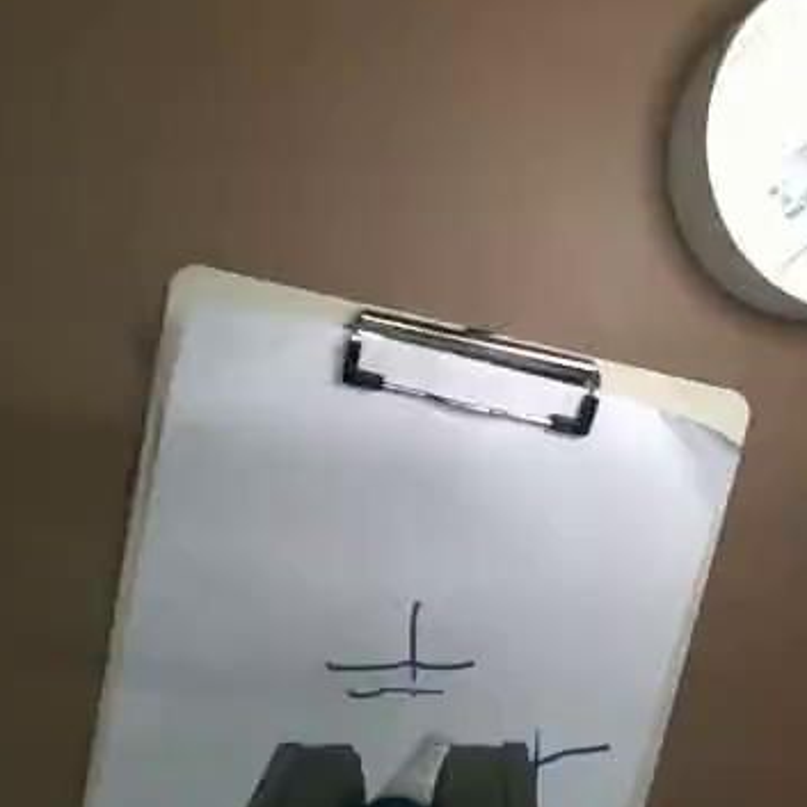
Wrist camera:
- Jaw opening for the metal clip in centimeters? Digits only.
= 3.1
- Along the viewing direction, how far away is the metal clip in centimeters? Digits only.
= 32.5
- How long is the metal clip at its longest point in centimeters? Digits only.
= 9.6
